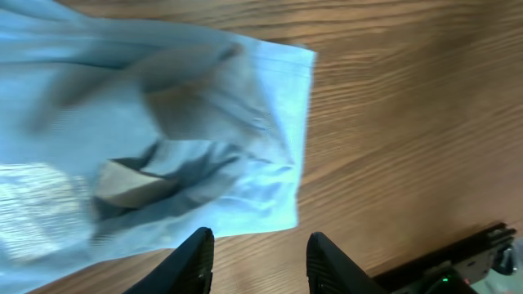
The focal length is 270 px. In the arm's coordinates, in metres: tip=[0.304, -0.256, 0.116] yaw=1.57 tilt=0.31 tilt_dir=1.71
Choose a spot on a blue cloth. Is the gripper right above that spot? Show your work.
Blue cloth: pixel (153, 107)
Going straight down, the gripper lands at: (212, 128)
Error right in the image ~ -0.040 m
Error up in the image ~ 0.019 m
Image right, in the arm's axes = (cos(yaw), sin(yaw)) = (cos(1.57), sin(1.57)) = (0.001, 1.000)
Image up, in the arm's axes = (-sin(yaw), cos(yaw)) = (-1.000, 0.001)
Move = error right * image right + error up * image up = -0.040 * (0.001, 1.000) + 0.019 * (-1.000, 0.001) = (-0.019, -0.040) m
Goal = tip + move = (0.304, -0.256) + (-0.019, -0.040) = (0.285, -0.296) m
Distance to move = sqrt((-0.019)**2 + (-0.040)**2) = 0.044 m
Lined up (within 0.02 m)? 0.044 >= 0.02, so no
